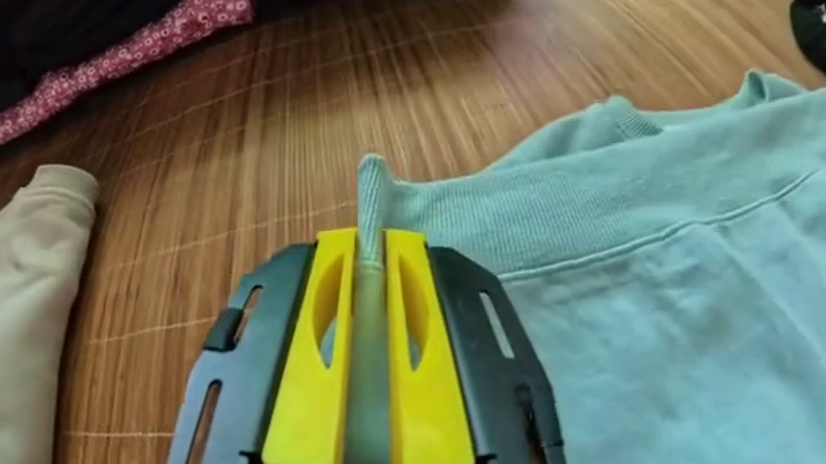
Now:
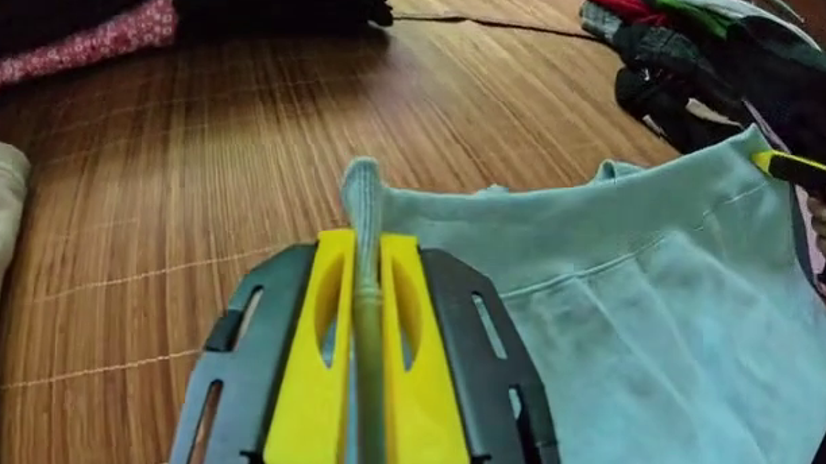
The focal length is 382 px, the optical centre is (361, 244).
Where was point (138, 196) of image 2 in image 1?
[207, 208]
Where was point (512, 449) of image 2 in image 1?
on the gripper
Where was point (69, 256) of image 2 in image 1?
[134, 288]
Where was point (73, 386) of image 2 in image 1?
[130, 443]
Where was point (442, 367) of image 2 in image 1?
moved
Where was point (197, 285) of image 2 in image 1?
hidden
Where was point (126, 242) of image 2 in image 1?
[190, 272]
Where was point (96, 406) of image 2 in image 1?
out of view
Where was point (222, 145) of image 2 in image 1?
[305, 136]
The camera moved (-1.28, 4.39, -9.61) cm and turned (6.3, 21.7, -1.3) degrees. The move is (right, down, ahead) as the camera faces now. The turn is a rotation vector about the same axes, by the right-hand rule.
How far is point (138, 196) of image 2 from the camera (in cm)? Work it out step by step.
Match in image 1: (207, 208)
Lens distortion: too large to triangulate
Depth: about 32.2 cm
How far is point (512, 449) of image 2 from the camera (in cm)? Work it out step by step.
Match in image 1: it moves with the camera, so can't triangulate
Depth: about 6.3 cm
